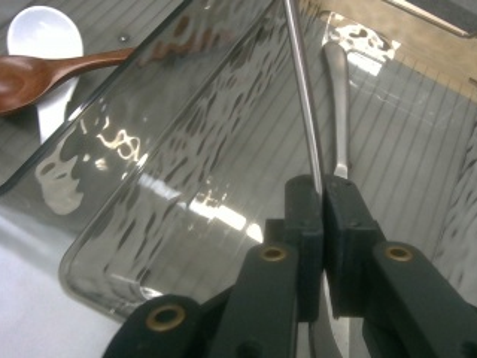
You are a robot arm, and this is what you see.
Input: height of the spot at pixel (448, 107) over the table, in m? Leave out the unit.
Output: 0.000
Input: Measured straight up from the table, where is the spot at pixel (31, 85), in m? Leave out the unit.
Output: 0.026
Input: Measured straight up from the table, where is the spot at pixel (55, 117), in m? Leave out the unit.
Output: 0.016
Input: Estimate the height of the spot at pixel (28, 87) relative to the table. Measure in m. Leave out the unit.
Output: 0.027
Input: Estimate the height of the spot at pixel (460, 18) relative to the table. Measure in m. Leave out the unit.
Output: 0.040
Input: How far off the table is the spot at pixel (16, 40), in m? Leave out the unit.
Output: 0.021
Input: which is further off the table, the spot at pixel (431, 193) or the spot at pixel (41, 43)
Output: spot at pixel (41, 43)
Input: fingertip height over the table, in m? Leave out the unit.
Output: 0.090
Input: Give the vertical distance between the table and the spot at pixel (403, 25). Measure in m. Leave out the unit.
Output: 0.015
